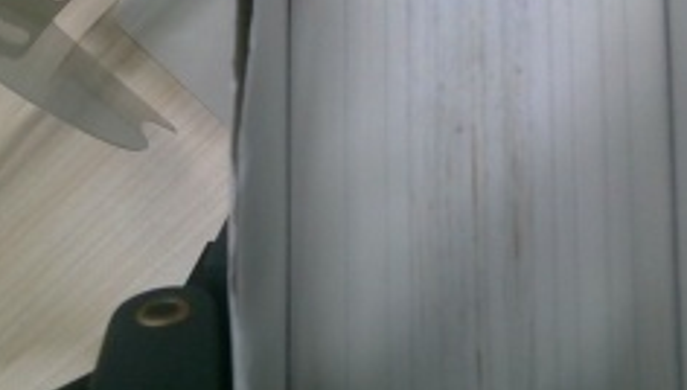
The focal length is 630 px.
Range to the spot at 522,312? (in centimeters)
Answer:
Approximately 6.2 centimeters.
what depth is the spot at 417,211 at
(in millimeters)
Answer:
Approximately 64 millimeters.
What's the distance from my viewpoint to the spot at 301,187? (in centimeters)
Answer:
Approximately 6.6 centimeters.
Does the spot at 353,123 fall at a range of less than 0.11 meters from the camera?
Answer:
Yep.
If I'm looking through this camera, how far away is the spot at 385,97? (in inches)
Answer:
Approximately 2.5 inches.
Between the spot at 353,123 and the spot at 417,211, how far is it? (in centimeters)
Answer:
Approximately 1.1 centimeters.
